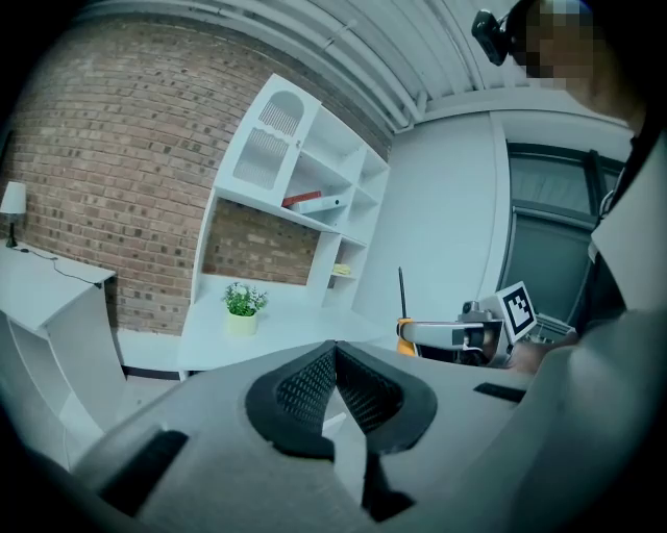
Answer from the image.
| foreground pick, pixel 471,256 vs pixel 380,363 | pixel 380,363 |
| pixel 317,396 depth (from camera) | 7.2 cm |
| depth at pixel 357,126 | 116.9 cm |
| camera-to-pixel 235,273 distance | 89.6 cm |
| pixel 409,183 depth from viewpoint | 124.1 cm |
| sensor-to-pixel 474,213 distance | 84.3 cm |
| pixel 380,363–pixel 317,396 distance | 4.1 cm |
